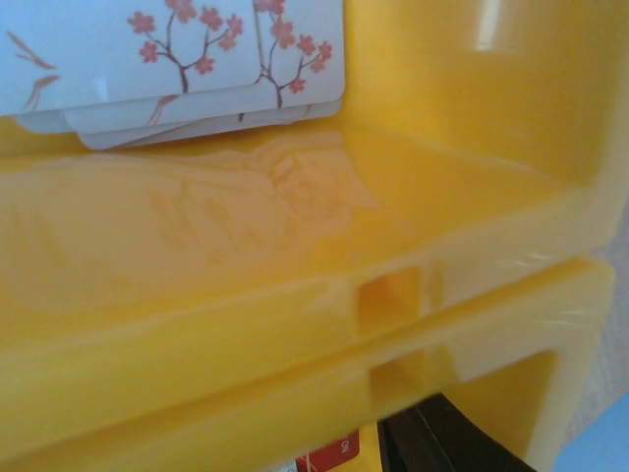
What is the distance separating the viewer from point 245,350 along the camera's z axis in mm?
55

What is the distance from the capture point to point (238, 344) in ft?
0.18

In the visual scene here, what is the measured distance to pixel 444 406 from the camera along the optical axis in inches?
2.53

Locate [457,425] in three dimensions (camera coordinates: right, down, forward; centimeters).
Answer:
(2.2, 3.0, 5.9)

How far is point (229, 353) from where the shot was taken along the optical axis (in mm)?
55

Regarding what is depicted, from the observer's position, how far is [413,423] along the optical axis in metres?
0.07

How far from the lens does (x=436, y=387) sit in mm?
74

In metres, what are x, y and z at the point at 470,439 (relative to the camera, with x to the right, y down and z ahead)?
(0.023, 0.030, 0.056)

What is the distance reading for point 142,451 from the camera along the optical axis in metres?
0.05

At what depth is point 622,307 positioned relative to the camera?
9.05 inches

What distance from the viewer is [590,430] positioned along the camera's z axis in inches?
10.93

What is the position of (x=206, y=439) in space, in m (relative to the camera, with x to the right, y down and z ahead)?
(-0.015, 0.030, 0.056)
